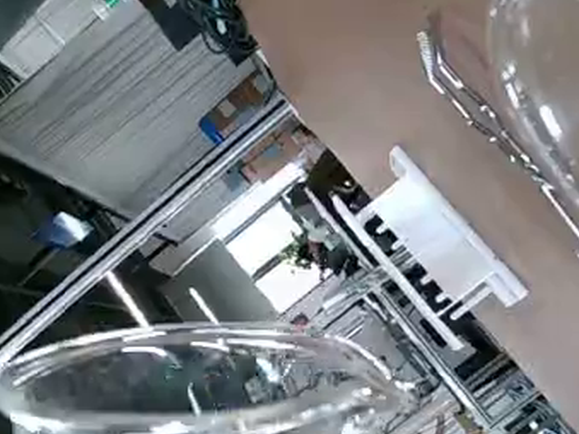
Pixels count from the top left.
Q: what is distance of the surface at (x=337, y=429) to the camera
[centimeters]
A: 10.2 cm
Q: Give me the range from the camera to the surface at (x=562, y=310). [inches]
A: 25.2 in
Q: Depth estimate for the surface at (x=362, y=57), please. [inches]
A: 24.8 in
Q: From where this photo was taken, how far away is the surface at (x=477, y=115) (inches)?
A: 18.3 in
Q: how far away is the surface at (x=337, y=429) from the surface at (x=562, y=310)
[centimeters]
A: 59.9 cm
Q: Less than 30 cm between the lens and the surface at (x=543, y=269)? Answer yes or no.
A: no
